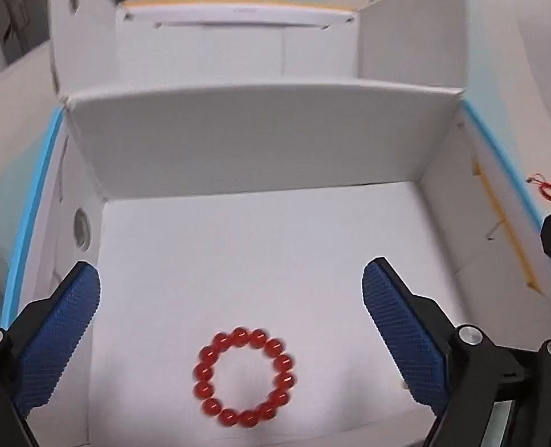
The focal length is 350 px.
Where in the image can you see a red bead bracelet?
(245, 377)

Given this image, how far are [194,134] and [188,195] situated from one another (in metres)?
0.076

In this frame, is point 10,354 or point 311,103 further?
point 311,103

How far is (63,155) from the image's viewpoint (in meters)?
0.204

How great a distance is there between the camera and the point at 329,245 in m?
0.307

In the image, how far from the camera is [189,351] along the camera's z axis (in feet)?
0.796

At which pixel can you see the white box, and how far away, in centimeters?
(267, 136), 27.0 centimeters

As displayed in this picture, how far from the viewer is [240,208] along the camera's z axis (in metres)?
0.316

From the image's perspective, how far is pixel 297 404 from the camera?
23.1 cm

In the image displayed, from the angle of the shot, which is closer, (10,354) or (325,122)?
(10,354)

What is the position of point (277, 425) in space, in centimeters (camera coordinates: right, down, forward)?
(0.6, 14.6, 22.1)

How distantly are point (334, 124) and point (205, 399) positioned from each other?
231 millimetres

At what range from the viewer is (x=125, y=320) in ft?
0.810

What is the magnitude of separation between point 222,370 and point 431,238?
22.7cm

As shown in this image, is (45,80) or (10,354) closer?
(10,354)

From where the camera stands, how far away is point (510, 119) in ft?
1.673

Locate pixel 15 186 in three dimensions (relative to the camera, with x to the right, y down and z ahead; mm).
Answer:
(-271, -31, 293)

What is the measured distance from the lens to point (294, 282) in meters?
0.284

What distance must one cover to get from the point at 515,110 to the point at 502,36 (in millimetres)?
456
